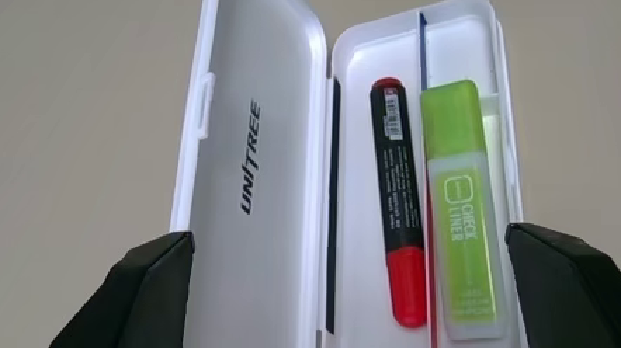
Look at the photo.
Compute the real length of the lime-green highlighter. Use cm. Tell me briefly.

Maybe 11.1 centimetres.

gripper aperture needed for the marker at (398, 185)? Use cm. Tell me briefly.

The marker at (398, 185): about 1.6 centimetres.

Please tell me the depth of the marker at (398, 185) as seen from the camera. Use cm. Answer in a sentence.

It's 25.4 centimetres away.

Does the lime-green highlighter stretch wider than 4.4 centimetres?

No

